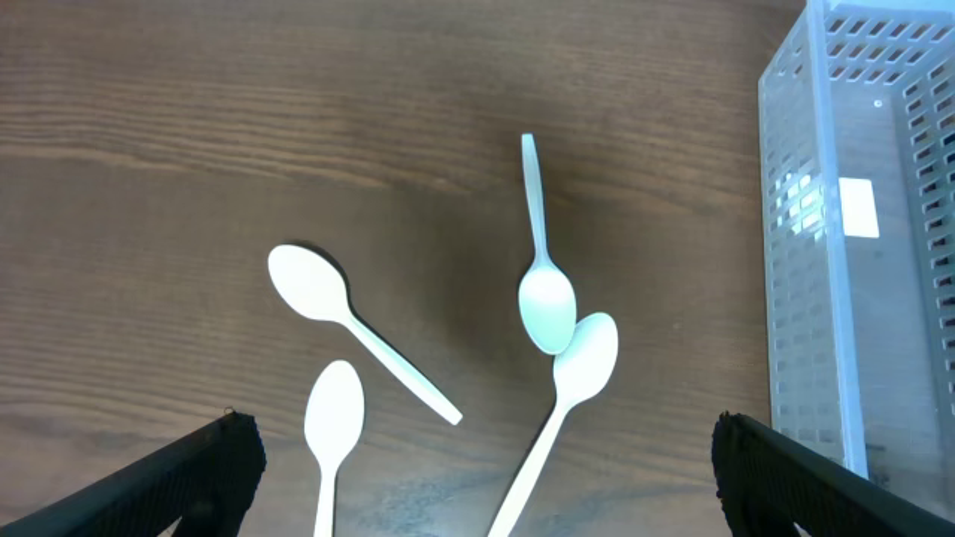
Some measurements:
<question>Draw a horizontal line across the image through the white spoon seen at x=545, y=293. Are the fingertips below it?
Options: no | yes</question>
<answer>yes</answer>
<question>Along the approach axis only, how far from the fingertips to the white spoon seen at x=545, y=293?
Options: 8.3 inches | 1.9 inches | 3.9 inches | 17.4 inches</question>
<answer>8.3 inches</answer>
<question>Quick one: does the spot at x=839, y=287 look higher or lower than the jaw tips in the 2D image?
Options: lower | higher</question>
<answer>higher</answer>
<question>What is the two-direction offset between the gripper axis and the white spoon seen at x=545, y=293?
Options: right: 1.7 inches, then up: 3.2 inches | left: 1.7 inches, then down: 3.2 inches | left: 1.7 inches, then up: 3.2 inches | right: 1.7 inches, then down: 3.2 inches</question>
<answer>right: 1.7 inches, then down: 3.2 inches</answer>
